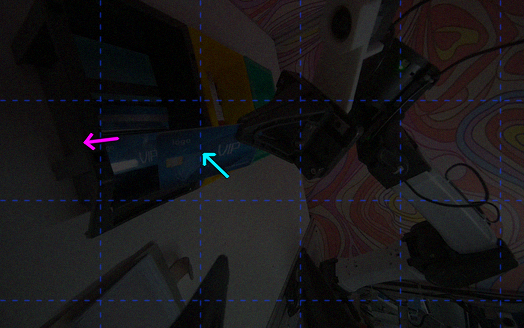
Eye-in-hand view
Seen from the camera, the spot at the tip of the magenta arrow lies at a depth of 117 mm.
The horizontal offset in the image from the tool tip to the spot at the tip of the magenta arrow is 113 mm to the left.
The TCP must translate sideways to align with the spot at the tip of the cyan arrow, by 43 mm to the left.
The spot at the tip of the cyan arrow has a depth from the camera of 138 mm.
